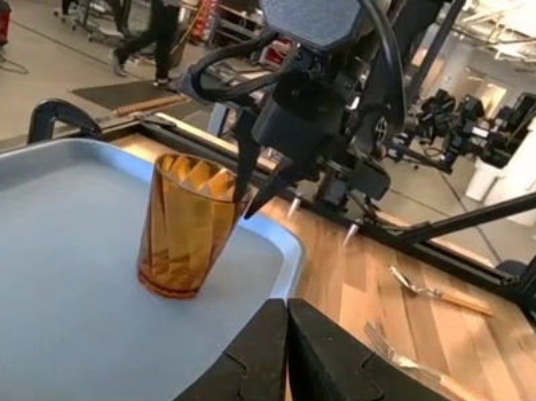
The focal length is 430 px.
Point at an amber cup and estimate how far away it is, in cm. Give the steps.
Position in the image: (195, 211)
Edge pixels: (146, 220), (228, 236)
Size in the image = √((228 − 146)² + (236 − 220)²) = 84 px
Actual size ≈ 7.3 cm
Depth = focal length × actual size ÷ size in the image = 430 × 7.3 ÷ 84 = 37.4 cm
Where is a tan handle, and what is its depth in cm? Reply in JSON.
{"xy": [459, 300], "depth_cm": 64.9}
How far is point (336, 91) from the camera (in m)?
0.321
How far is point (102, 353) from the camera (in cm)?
32.0
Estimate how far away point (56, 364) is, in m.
0.297
